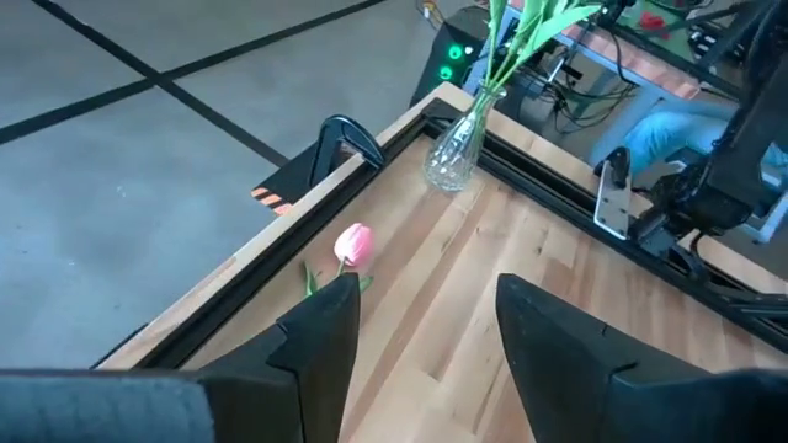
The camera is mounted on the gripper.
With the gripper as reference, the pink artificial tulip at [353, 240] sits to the left.
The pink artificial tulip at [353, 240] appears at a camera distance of 15.9 inches.
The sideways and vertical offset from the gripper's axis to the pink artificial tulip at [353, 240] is 2.1 inches to the left and 3.8 inches down.
